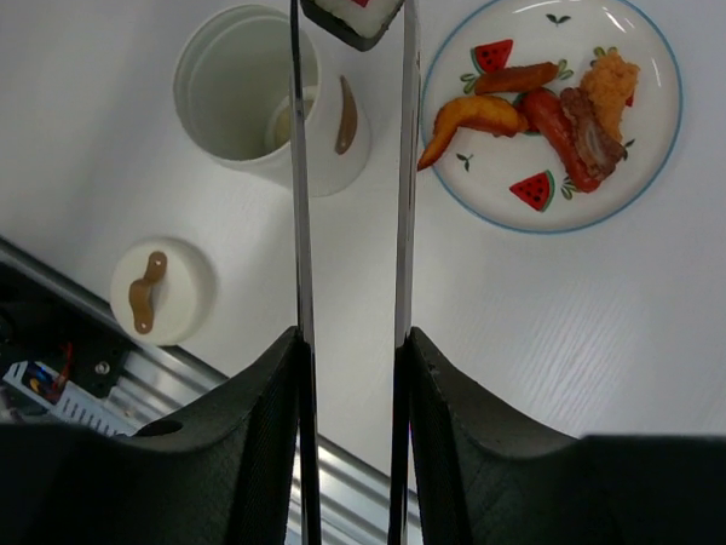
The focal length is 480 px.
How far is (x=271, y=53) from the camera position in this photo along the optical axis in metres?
0.34

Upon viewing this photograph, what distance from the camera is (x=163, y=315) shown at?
0.46 metres

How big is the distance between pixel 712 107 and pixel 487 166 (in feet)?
0.60

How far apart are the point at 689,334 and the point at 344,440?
1.023ft

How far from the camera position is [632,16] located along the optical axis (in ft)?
1.23

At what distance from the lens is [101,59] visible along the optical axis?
497mm

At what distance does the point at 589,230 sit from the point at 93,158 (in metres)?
0.50

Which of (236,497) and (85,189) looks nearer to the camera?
(236,497)

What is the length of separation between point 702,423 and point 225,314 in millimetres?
432

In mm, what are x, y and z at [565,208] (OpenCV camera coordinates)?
(170, -53, 395)

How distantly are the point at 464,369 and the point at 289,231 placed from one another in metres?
0.21

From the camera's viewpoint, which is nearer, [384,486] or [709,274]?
[709,274]

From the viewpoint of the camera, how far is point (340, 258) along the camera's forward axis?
0.45 meters

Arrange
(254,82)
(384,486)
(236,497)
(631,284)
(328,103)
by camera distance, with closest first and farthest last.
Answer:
(236,497), (328,103), (254,82), (631,284), (384,486)

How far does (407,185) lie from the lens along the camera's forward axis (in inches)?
16.38

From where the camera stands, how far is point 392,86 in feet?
1.41

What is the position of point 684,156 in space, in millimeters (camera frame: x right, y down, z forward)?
(263, -95, 381)

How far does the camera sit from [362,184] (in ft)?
1.44

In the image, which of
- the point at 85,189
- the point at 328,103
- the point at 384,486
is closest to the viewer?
the point at 328,103

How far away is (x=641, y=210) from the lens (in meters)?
0.39

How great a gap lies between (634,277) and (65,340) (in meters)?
0.56

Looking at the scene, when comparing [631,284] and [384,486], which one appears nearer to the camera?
[631,284]

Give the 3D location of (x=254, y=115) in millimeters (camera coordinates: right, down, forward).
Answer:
(-90, -130, 392)
